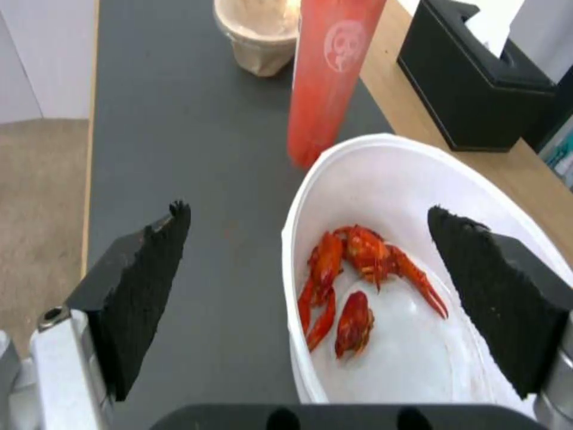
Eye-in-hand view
Prompt: What's the range from the camera to the surface at (492, 372)? Tell me briefly.
Response: Approximately 24.6 cm.

Prompt: depth of the surface at (225, 243)
Tell me briefly.
Response: About 28.4 cm from the camera.

Prompt: Give me the range from the camera to the surface at (34, 128). Answer in a sentence.
Response: I'd say 126.0 cm.

Prompt: If you measured from the camera, how much farther would the surface at (17, 167) be than the surface at (353, 27)? Tell me briefly.
Response: 89.8 cm behind.

Prompt: Is the surface at (515, 78) more remote from the camera than the surface at (69, 269)? True or false?
Response: false

